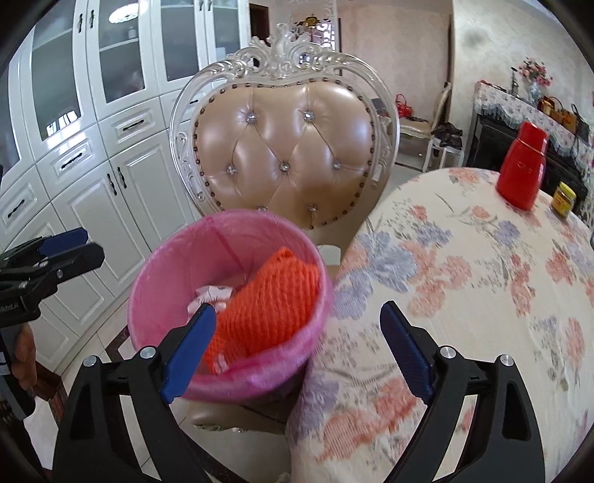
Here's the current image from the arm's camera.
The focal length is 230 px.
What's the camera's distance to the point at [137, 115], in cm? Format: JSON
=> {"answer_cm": 83.2}
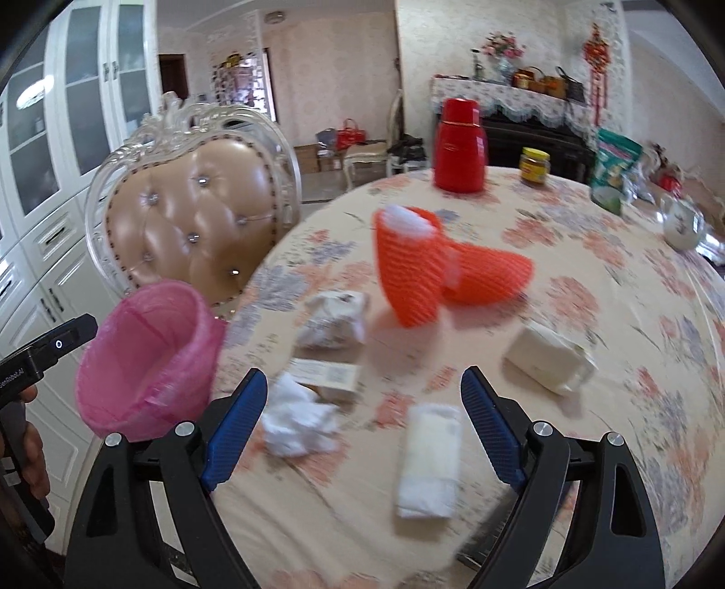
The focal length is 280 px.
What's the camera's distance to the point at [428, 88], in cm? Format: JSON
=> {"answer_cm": 201.6}
